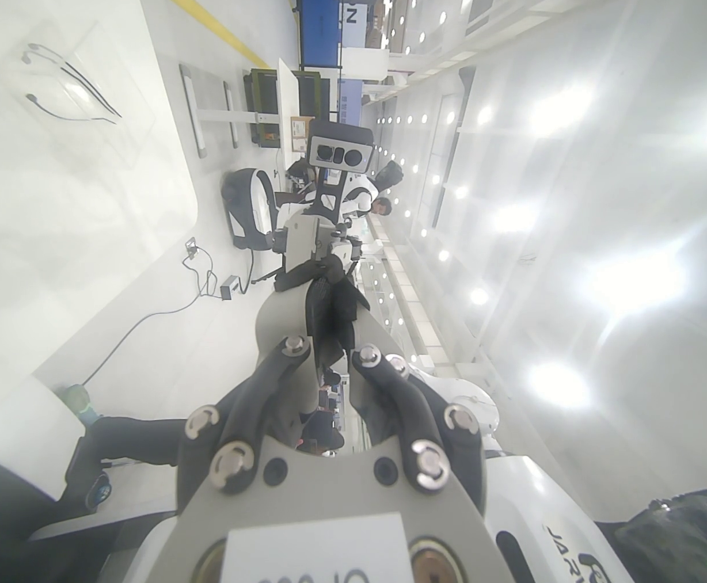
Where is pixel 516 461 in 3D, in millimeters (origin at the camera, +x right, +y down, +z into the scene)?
(253, 267, 427)

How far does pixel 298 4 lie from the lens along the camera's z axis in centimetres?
440.0

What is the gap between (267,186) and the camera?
7.653ft

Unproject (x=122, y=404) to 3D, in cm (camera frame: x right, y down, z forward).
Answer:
(-105.2, 51.2, 109.9)

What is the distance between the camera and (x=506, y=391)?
472.9 centimetres

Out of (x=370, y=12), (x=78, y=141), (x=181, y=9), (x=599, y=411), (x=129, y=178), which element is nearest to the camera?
(x=78, y=141)

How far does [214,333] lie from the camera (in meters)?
1.965

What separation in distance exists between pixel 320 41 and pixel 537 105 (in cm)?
391.7

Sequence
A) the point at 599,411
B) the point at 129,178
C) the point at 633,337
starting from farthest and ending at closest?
the point at 599,411 → the point at 633,337 → the point at 129,178

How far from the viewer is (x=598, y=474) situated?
11.657 feet

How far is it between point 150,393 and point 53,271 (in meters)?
1.425

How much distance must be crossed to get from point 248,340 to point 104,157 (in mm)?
2713

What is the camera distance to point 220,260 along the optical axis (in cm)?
204.0

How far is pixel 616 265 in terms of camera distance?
3.348m

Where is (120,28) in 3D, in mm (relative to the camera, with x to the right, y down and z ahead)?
(-291, -326, 295)

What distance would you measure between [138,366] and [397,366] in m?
1.575

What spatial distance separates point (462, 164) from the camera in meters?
5.518

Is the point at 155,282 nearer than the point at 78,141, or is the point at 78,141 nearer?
the point at 78,141

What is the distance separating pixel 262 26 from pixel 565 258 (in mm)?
4971

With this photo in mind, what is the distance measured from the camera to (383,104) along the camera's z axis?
6730mm

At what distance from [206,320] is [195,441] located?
2093mm

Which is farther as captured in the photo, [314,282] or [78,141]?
[78,141]

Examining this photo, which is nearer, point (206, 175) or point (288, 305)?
point (288, 305)
